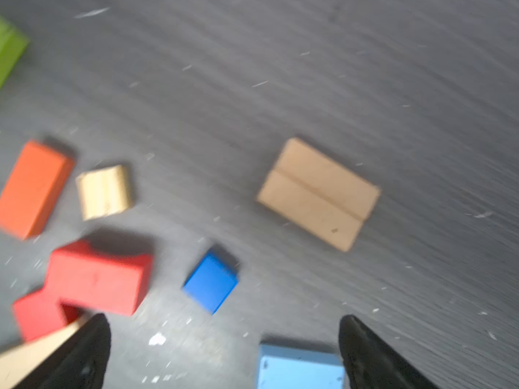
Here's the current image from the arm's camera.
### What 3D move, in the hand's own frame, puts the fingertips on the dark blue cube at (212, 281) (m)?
0.010 left, 0.046 down, 0.064 forward

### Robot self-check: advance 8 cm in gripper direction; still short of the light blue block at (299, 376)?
No.

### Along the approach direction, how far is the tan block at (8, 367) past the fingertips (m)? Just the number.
0.039

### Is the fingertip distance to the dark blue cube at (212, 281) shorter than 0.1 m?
Yes.

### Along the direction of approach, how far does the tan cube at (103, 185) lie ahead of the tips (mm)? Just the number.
94

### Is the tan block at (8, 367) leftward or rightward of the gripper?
left

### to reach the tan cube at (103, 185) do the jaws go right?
No.

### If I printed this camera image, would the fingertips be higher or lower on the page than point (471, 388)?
Higher.

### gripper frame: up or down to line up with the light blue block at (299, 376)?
down

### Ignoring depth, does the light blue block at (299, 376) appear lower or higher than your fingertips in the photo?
Lower.

